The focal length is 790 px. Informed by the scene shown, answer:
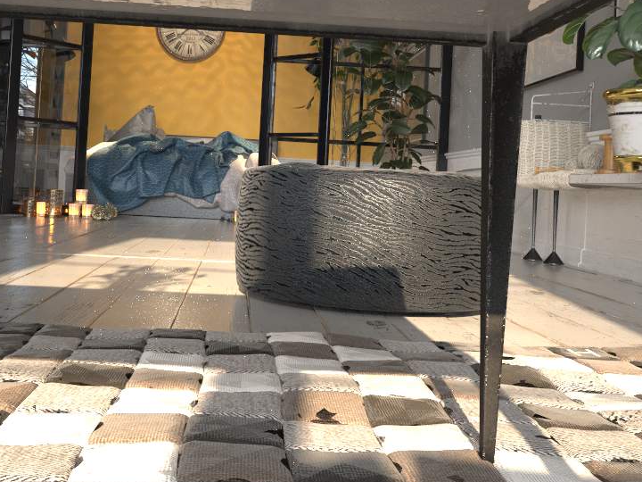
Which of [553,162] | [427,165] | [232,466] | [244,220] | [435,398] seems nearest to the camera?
[232,466]

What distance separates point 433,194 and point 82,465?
122 centimetres

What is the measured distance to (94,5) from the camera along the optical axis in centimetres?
74

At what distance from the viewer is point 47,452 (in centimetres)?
78

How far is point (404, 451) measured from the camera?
0.85 meters

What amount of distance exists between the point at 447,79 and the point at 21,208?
3.18m

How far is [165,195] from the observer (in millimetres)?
6089

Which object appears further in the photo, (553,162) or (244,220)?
(553,162)

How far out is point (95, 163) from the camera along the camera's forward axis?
6.05m

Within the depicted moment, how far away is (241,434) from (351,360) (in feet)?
1.45

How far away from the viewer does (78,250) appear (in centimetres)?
302

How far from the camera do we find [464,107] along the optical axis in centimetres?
550

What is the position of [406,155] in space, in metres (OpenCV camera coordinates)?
(0.63, -0.63, 5.86)

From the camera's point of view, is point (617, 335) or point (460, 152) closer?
point (617, 335)

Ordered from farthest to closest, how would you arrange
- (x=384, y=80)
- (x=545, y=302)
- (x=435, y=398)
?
1. (x=384, y=80)
2. (x=545, y=302)
3. (x=435, y=398)

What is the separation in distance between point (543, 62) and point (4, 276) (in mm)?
2914

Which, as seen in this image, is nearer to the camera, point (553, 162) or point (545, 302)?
point (545, 302)

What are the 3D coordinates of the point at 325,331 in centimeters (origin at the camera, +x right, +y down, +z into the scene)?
(1, 18, 163)

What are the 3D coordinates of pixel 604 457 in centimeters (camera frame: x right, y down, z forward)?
(30, 23, 89)

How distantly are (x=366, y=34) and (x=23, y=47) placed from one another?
4.92 metres

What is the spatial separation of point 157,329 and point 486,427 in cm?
75

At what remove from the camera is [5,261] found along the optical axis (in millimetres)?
2509

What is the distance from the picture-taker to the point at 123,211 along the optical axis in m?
6.16
